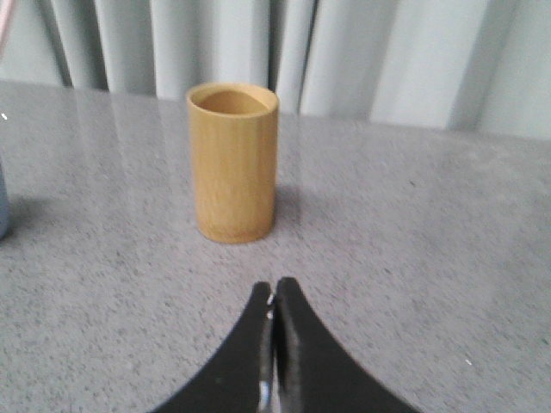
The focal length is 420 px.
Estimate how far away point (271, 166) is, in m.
0.380
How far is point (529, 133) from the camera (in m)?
0.665
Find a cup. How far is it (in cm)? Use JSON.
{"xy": [225, 191], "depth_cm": 36.7}
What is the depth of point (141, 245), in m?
0.392
